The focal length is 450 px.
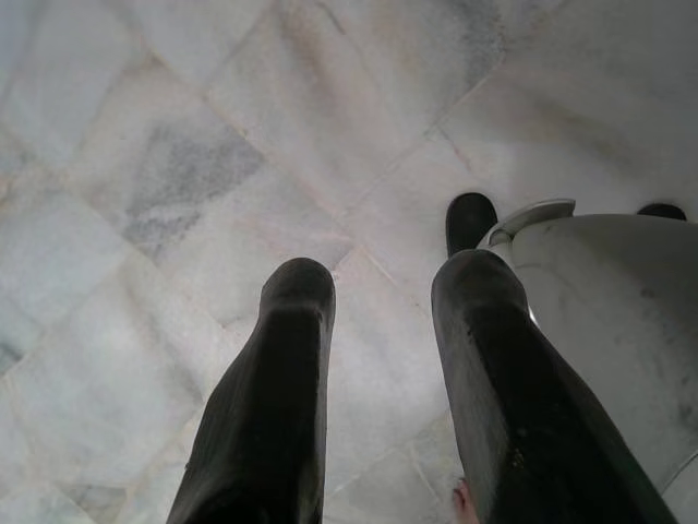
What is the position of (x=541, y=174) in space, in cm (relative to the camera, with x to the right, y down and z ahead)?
(23.8, -11.0, 56.0)

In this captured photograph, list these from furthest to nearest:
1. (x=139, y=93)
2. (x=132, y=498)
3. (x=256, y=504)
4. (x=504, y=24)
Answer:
(x=132, y=498)
(x=139, y=93)
(x=504, y=24)
(x=256, y=504)

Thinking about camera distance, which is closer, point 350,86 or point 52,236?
point 350,86

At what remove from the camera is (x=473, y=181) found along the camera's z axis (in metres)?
0.574

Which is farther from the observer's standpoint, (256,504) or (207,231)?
(207,231)

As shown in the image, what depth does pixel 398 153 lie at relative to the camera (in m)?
0.584

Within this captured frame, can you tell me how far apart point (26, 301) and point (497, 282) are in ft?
2.728

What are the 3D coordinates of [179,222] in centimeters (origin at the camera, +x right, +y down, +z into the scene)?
(-25.2, -5.6, 64.5)

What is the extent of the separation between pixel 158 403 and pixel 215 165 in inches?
14.98

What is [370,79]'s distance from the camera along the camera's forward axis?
1.896 ft

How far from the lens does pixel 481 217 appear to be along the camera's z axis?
0.562 metres

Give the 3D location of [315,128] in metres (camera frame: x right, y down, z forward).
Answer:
(-0.050, -0.178, 0.596)

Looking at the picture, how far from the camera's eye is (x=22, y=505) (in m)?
0.761

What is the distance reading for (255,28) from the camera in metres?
0.593

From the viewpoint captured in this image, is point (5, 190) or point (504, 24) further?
point (5, 190)

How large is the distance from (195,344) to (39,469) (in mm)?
377

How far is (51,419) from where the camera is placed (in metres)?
0.729

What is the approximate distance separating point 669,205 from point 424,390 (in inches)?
15.34

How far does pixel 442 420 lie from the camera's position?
0.626 m

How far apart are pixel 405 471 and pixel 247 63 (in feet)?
2.018

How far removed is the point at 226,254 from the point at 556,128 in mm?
472

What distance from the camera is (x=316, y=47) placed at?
1.913 feet

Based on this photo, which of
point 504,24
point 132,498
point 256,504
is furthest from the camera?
point 132,498
